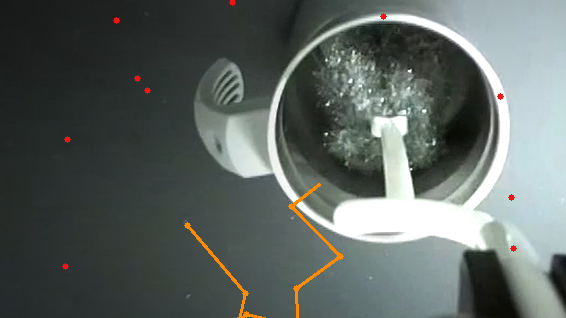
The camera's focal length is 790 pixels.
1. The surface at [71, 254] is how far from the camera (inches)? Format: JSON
{"value_in": 22.1}
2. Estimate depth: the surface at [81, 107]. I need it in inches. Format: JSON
{"value_in": 20.8}
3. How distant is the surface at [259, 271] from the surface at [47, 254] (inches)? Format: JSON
{"value_in": 5.7}
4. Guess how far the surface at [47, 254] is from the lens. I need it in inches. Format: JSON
{"value_in": 22.1}
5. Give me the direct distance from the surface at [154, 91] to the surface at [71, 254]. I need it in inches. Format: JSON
{"value_in": 5.2}
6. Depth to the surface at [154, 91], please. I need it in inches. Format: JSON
{"value_in": 20.5}
